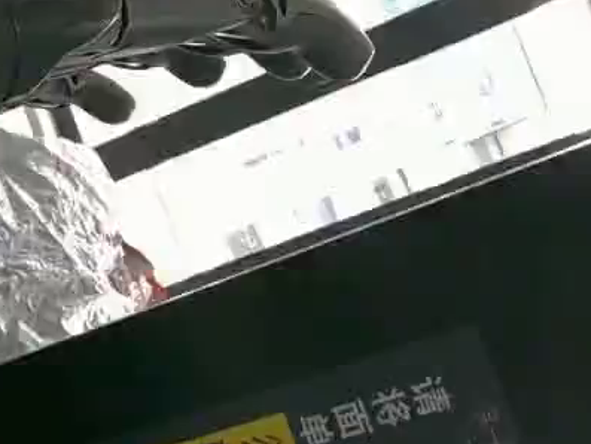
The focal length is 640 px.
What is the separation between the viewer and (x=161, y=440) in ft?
0.939

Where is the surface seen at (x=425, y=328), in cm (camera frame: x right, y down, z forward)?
(5.4, 4.5, 27.8)

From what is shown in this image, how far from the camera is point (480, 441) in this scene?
276mm

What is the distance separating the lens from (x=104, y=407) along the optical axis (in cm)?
28.9

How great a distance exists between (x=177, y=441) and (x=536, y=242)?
177 mm

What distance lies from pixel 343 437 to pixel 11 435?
0.518 feet

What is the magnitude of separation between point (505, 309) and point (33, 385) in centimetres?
21.6

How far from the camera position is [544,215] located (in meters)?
0.274

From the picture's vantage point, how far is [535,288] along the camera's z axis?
275 millimetres

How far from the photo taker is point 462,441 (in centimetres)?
27.7

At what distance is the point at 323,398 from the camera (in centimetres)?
28.1

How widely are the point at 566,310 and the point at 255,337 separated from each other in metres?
0.129

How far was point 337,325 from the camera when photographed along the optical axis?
0.281m

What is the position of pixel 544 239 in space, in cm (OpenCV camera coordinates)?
(10.0, 0.7, 27.4)

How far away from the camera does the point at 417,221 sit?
0.277m

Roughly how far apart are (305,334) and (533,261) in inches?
3.88

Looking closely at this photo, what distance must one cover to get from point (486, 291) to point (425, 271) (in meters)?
0.026

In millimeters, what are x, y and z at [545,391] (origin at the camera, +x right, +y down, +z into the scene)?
(101, 69, 275)
